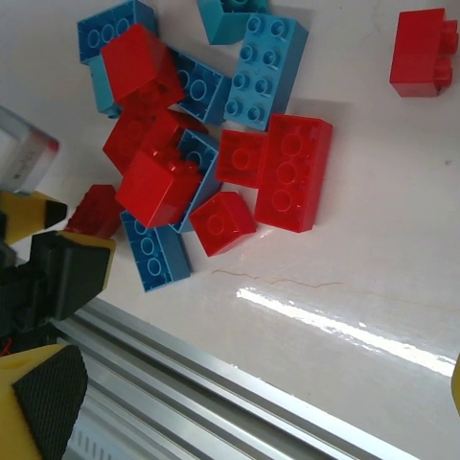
If the image were wrongly displayed as its mirror image, which way would one look from the red lego seen at <426, 38> to find the light blue plastic brick seen at <275, 40>, right or left?
=> Right.
If a spotlight crossed the photo starting at the left edge, would it light the red lego seen at <426, 38> after or before lighting the centre?
=> After.
